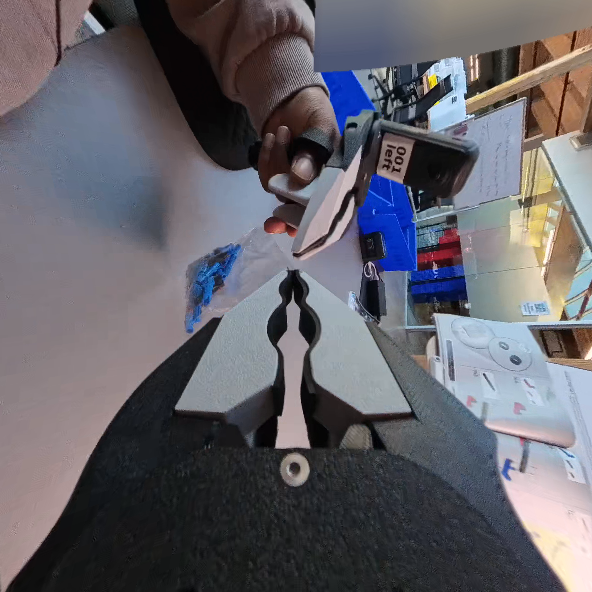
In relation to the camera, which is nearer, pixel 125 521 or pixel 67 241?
pixel 125 521

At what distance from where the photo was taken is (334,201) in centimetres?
16.4

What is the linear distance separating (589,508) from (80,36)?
0.816m

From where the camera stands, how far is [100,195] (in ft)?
0.641

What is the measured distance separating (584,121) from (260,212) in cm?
701.1

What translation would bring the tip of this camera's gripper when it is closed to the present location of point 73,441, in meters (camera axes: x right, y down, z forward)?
(-0.150, 0.112, 0.015)

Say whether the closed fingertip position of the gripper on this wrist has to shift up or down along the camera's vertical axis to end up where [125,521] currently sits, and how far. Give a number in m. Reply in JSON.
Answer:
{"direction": "down", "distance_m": 0.053}

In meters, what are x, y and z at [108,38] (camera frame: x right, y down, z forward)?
(-0.159, -0.218, 0.211)

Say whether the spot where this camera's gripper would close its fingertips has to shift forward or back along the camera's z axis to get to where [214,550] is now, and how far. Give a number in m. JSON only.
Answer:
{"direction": "back", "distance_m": 0.113}

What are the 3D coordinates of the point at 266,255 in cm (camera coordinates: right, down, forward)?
(-2.3, -3.1, 19.1)

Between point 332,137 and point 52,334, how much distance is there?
24.6 centimetres

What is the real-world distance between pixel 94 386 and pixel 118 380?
15 mm

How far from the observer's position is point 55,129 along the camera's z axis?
177mm

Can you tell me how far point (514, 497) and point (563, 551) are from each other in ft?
0.256

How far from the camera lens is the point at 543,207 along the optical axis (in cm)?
416.2

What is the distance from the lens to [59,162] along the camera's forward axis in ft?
0.578

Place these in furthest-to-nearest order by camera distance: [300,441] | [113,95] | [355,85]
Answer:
[355,85] → [300,441] → [113,95]

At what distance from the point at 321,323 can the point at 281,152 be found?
180 mm

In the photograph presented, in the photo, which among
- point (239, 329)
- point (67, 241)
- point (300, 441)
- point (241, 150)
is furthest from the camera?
point (300, 441)

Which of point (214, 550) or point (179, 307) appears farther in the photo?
point (179, 307)

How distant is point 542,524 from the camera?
1.220 feet

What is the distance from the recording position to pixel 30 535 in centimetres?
14.7

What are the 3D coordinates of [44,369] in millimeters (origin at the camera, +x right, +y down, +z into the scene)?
(-162, 47, 160)

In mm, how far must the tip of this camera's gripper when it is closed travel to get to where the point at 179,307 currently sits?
144

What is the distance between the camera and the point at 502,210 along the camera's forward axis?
444.3cm

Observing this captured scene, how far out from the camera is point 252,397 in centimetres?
6.7

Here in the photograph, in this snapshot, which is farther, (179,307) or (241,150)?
(241,150)
